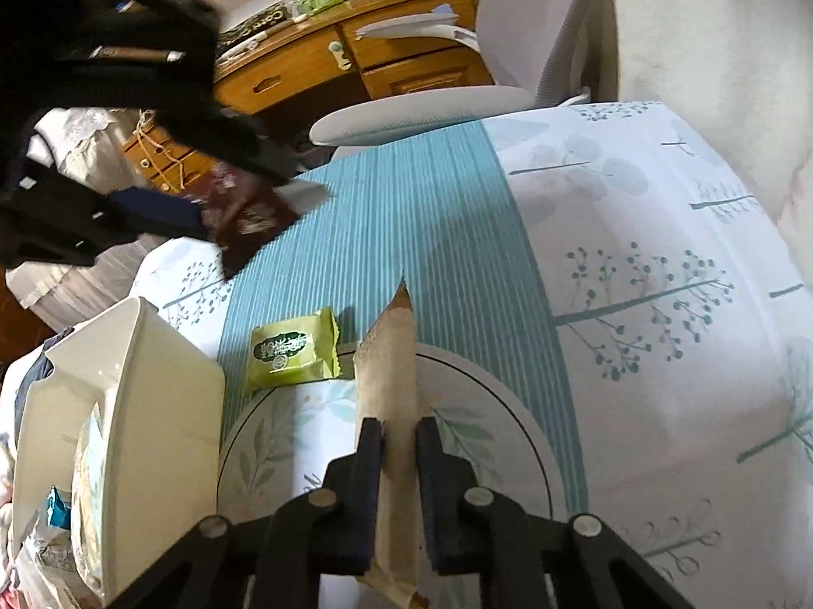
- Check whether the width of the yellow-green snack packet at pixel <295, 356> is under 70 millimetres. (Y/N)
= Y
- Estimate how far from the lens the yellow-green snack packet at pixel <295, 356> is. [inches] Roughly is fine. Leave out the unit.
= 8
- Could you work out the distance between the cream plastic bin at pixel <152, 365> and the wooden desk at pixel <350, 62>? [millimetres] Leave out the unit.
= 897
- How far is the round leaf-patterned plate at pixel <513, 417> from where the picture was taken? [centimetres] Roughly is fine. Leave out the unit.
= 16
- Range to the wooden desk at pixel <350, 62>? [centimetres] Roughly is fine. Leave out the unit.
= 71
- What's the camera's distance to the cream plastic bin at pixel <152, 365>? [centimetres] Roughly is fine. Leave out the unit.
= 16
